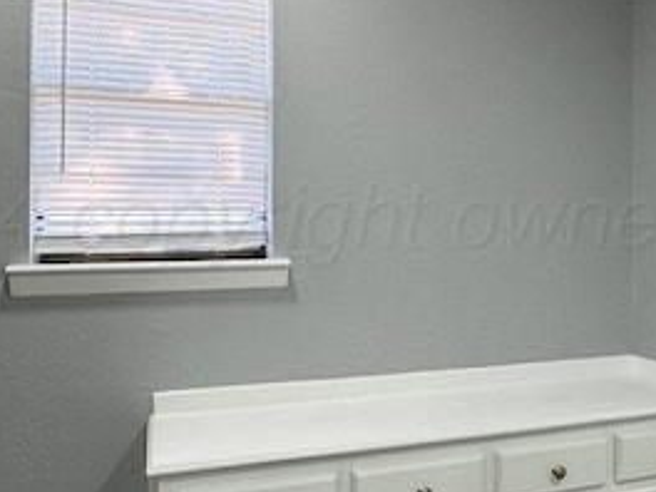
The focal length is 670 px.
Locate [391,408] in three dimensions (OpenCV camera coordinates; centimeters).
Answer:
(20, 48, 202)

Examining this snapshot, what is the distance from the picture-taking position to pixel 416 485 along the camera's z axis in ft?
5.56

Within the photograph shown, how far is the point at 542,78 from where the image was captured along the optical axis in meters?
2.27

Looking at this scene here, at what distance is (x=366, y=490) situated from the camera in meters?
1.66

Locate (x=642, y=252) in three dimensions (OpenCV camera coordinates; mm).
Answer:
(1170, 21, 2351)

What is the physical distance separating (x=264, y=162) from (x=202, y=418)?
0.76m

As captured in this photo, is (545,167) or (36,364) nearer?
(36,364)

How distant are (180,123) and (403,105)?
69 cm

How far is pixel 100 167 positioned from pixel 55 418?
680 millimetres

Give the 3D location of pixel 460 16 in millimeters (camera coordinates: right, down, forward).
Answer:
(456, -774, 2181)

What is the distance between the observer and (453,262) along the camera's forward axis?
7.20 ft

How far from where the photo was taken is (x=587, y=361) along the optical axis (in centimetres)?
234

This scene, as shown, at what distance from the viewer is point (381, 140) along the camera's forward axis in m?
2.11

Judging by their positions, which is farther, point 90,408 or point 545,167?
point 545,167

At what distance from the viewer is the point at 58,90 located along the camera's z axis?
1.90 meters

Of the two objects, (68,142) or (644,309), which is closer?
(68,142)

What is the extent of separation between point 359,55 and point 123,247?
90 centimetres

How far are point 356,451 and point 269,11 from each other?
4.19 feet

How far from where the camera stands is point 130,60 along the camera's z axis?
1.95m

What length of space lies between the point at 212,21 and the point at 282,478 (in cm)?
129

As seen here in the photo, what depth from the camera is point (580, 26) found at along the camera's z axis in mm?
2317
